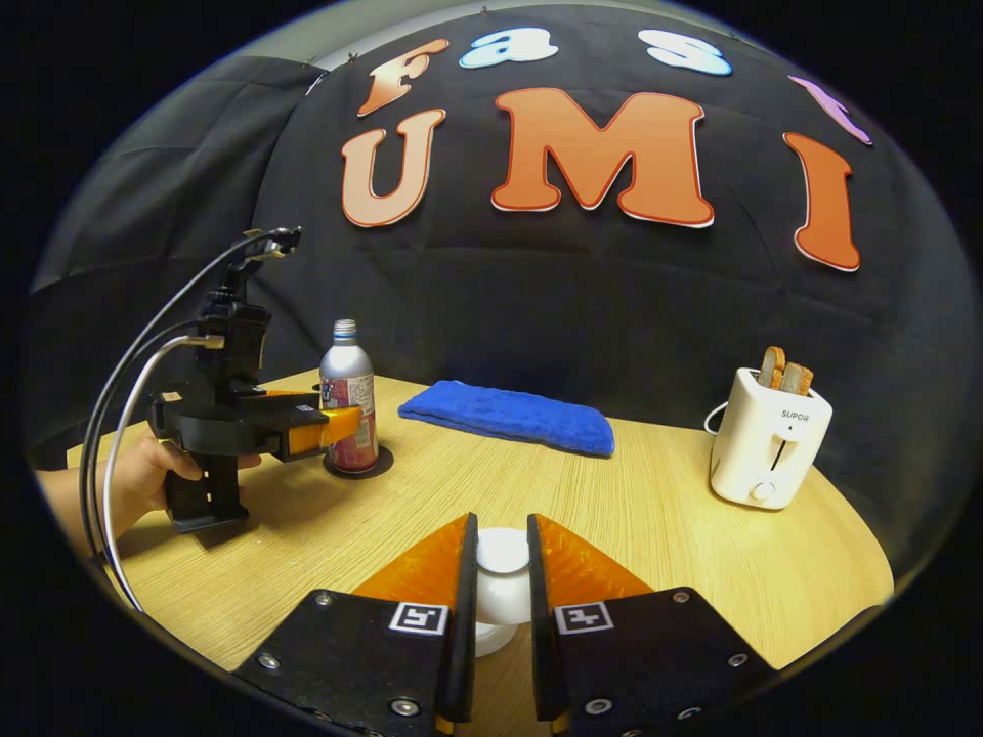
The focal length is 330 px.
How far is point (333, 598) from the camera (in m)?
0.06
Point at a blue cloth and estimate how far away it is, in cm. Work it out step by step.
Location: (498, 413)
Opposite edges: (413, 397), (613, 434)
Apparent span = √((613 − 413)² + (434 − 397)²) = 203 px
Actual span ≈ 37.5 cm
Distance from the camera = focal length × actual span / apparent span = 330 × 37.5 / 203 = 61.0 cm
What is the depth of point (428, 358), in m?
0.73
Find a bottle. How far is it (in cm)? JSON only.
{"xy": [347, 366], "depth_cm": 33.5}
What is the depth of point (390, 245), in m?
0.64
